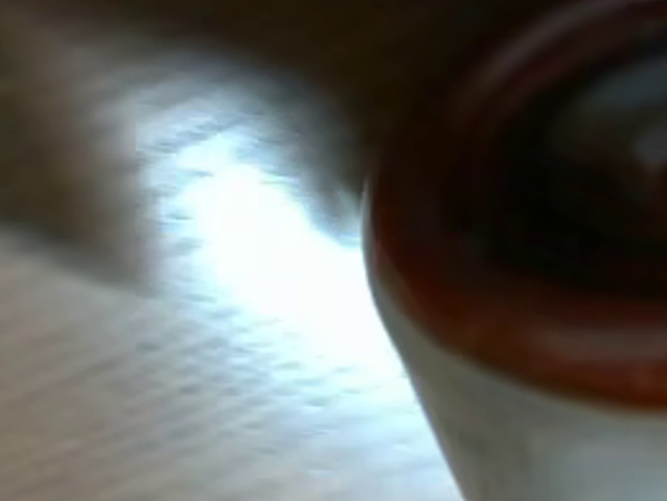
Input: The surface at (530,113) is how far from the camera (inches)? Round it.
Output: About 4 inches.
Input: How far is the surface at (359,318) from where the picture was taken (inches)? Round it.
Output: About 5 inches.
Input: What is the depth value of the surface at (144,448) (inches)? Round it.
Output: About 5 inches.
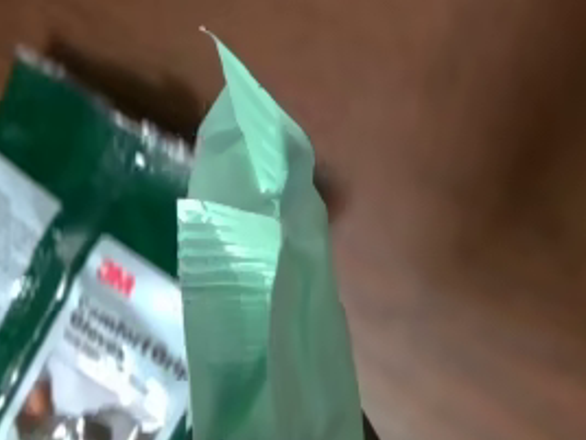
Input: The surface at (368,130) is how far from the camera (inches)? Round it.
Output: About 10 inches.
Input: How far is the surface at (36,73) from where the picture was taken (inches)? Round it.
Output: About 11 inches.
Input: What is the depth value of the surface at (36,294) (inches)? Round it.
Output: About 11 inches.
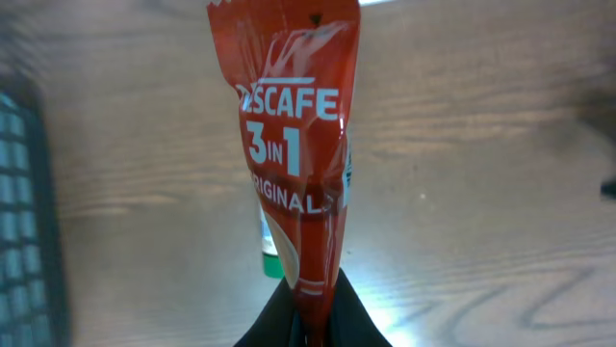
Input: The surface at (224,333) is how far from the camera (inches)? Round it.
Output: About 15 inches.
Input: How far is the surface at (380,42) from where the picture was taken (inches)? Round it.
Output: About 15 inches.
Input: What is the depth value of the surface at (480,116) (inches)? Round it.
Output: About 15 inches.
